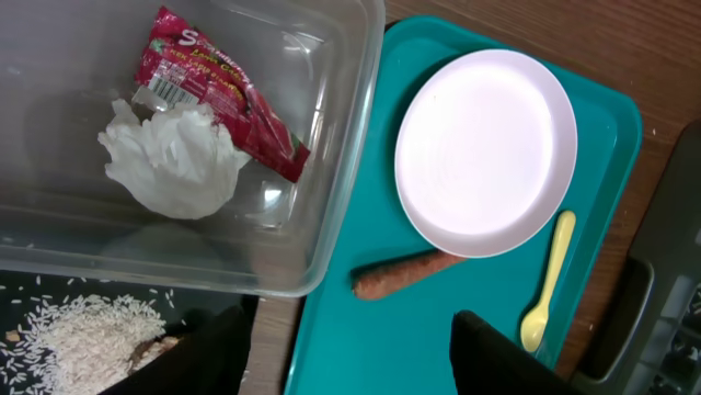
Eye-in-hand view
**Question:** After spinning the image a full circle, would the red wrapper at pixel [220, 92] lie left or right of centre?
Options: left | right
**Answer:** left

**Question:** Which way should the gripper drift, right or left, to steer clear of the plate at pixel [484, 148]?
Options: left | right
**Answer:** left

